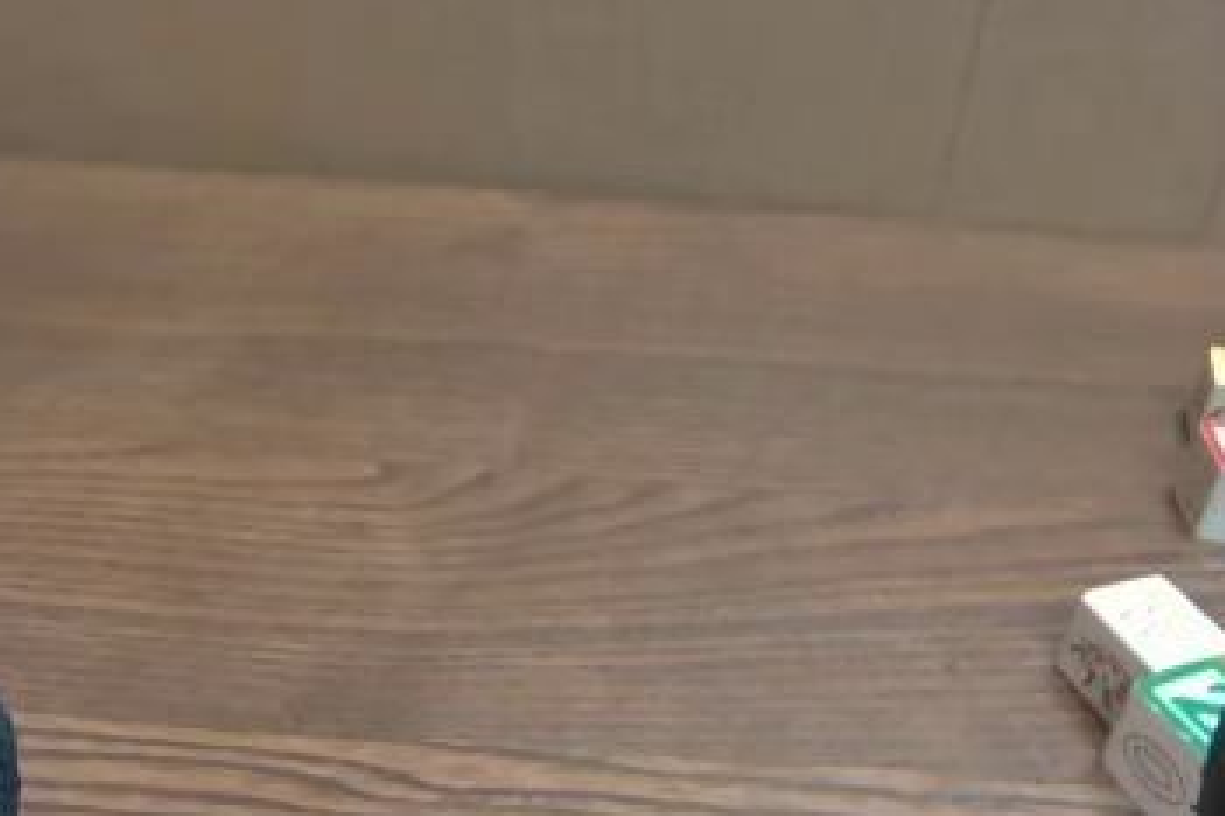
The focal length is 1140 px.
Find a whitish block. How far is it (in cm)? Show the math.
Location: (1142, 628)
Edge pixels: (1065, 672), (1198, 609)
Size in pixels = √((1198 − 1065)² + (672 − 609)²) = 147 px
Physical size ≈ 4.0 cm
Distance = focal length × physical size / size in pixels = 1140 × 4.0 / 147 = 31.0 cm
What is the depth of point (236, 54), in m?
0.593
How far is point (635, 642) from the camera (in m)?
0.336
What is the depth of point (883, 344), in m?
0.498
